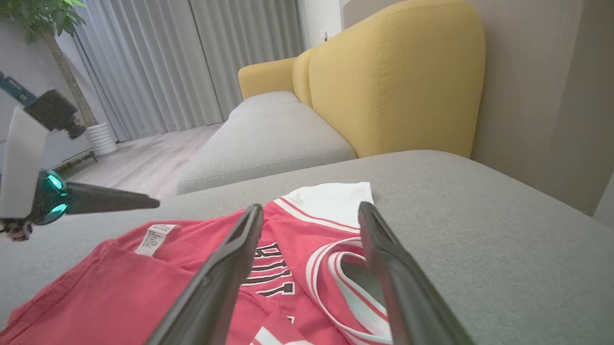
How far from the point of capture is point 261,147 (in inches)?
29.96

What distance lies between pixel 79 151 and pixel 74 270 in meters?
3.193

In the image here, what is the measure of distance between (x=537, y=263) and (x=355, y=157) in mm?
569

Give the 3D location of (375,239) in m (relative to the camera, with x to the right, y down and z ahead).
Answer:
(0.024, 0.017, 0.084)

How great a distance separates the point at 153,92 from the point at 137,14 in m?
0.990

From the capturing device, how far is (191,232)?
320mm

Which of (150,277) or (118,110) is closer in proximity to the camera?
(150,277)

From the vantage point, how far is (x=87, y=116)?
112.32 inches

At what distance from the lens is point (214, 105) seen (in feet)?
12.059

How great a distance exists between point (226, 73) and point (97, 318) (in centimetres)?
392.6

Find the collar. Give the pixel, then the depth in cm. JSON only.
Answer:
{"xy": [341, 276], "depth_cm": 19.0}

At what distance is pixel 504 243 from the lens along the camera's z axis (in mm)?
246

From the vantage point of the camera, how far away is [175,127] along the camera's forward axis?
370.8 cm

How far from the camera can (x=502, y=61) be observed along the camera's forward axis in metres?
0.546

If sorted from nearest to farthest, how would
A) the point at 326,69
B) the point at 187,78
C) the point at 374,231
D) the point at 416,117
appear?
the point at 374,231 < the point at 416,117 < the point at 326,69 < the point at 187,78

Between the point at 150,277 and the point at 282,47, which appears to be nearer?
the point at 150,277

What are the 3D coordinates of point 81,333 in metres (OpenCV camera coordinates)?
(-0.218, 0.138, 0.216)

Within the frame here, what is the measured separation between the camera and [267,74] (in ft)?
8.970
